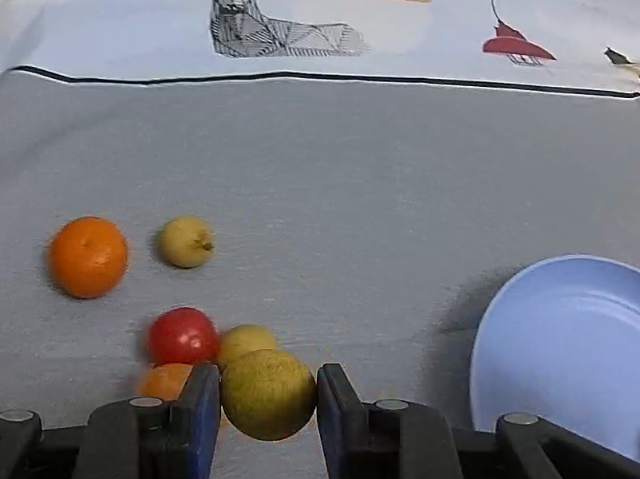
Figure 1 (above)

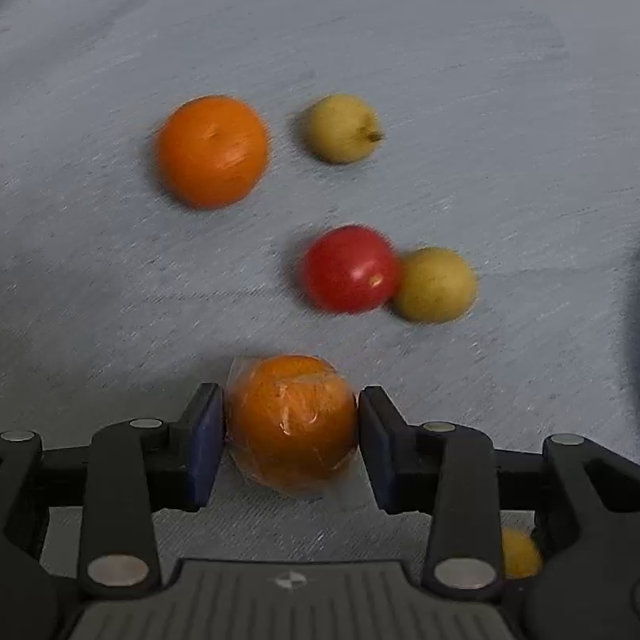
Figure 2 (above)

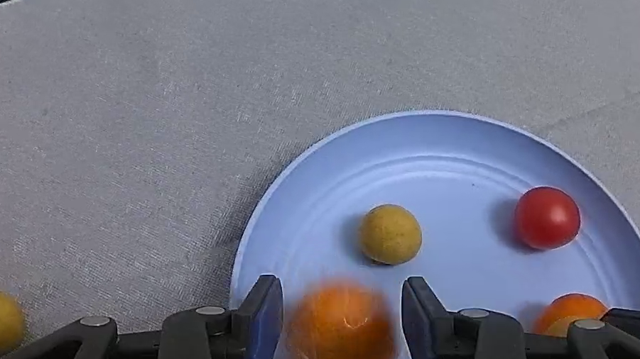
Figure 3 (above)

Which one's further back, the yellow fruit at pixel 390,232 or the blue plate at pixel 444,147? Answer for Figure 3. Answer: the blue plate
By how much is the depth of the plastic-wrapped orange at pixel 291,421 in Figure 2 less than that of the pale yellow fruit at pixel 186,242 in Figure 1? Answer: 6.5 inches
